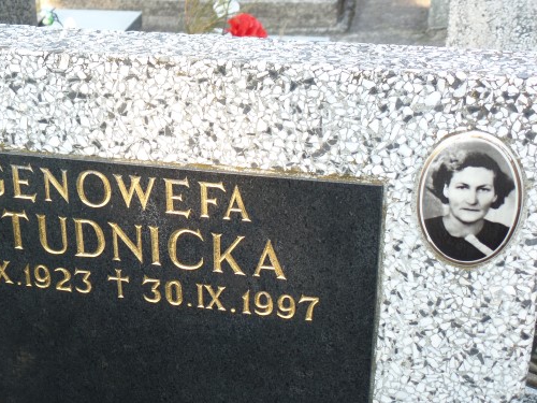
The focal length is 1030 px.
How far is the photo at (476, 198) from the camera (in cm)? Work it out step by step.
Opposite edges: (470, 130), (470, 264)
Actual size ~ 12.7 cm
Size in pixels = 264 - 130 = 134 px
Depth = focal length * actual size / size in pixels = 1030 * 12.7 / 134 = 97.6 cm
